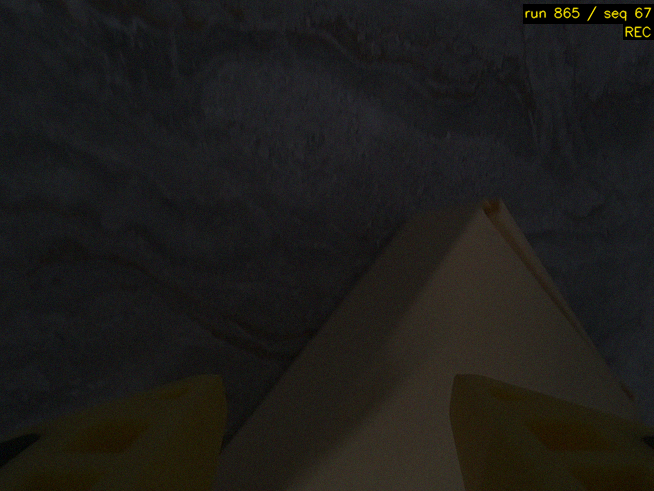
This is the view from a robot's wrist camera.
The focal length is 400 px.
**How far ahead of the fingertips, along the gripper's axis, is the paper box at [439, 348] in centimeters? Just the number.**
2.2

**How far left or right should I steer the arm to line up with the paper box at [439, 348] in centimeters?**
2.9 right

